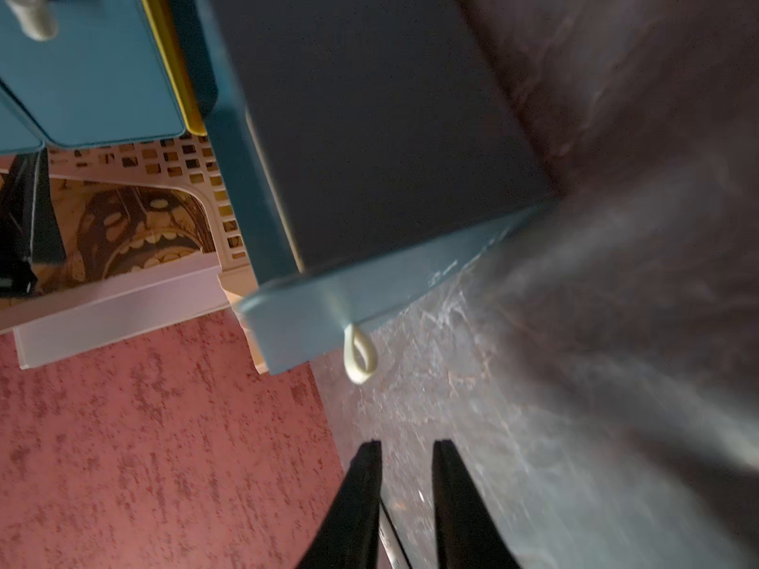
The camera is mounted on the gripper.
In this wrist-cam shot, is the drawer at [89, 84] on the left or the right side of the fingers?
With the gripper as reference, the drawer at [89, 84] sits to the left.
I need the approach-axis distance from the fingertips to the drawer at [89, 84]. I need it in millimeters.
The approach depth from the fingertips to the drawer at [89, 84] is about 133 mm.
